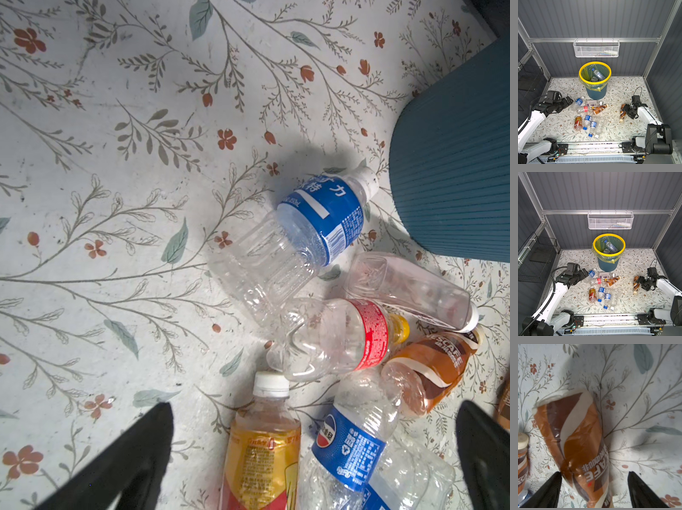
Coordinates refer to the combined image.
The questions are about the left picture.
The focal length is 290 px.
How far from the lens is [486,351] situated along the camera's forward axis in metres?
0.368

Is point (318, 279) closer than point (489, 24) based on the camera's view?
Yes

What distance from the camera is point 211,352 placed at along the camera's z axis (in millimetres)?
254

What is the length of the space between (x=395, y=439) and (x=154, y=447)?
278 millimetres

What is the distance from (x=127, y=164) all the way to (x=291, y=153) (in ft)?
0.442

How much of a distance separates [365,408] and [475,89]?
0.278 m

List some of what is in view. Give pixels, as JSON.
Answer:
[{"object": "clear blue-labelled bottle", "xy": [302, 234]}]

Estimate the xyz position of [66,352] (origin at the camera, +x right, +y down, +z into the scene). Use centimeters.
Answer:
(-12.4, 6.2, 22.5)

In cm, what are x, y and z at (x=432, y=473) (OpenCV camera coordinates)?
(18.2, 21.0, 26.2)

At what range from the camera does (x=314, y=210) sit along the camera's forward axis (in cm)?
21.3

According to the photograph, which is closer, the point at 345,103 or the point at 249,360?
the point at 249,360

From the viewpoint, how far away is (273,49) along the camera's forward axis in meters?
0.263

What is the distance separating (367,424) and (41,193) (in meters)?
0.295

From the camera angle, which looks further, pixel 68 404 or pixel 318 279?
pixel 318 279

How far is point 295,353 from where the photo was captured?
212 mm

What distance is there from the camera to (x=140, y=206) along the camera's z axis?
0.236 m

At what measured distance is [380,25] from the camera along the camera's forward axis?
11.74 inches

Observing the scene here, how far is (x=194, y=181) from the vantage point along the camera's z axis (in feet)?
0.809
